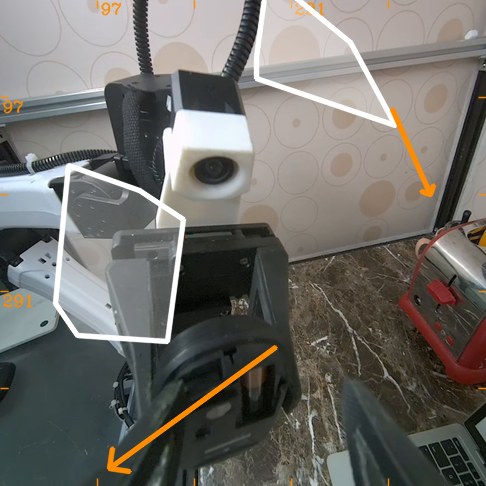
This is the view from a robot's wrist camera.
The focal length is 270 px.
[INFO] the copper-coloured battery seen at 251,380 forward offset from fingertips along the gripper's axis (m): 0.015
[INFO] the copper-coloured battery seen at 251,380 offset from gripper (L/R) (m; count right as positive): -0.006
